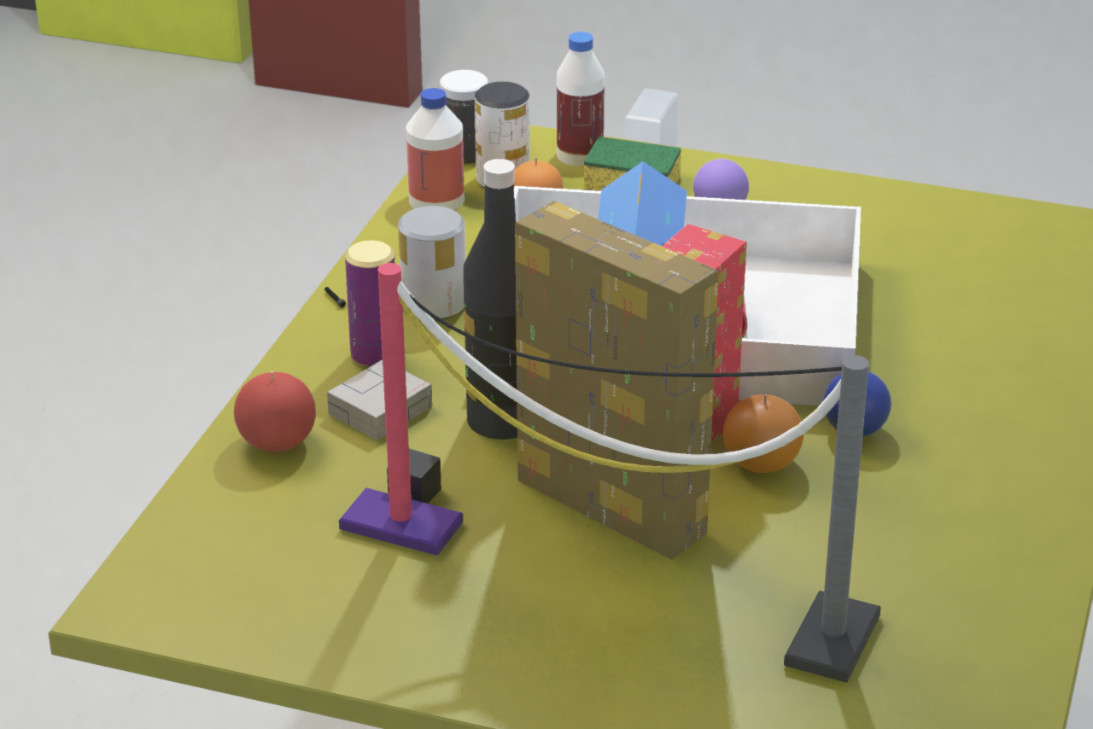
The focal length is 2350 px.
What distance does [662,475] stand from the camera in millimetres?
2222

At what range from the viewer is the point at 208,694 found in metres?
3.301

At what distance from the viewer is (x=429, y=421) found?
8.086ft

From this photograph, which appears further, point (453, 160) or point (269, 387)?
point (453, 160)

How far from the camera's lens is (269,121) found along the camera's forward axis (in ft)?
15.601

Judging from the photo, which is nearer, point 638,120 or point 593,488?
point 593,488

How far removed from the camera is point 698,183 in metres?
2.799

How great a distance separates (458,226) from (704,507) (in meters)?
0.492

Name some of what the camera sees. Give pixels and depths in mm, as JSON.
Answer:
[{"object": "sponge", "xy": [624, 157], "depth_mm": 2865}, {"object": "can", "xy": [365, 299], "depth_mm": 2497}]

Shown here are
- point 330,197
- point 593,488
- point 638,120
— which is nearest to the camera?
point 593,488

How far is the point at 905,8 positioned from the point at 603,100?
8.050 feet

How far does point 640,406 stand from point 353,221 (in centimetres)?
228.1

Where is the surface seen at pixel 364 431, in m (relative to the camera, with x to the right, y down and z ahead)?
(-0.190, 0.070, 2.444)

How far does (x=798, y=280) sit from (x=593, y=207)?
0.829ft

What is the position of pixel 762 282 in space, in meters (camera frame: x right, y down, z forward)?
(0.247, -0.094, 2.691)

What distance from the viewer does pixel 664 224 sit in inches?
101.58

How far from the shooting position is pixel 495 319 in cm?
235.6

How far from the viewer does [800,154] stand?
4633 millimetres
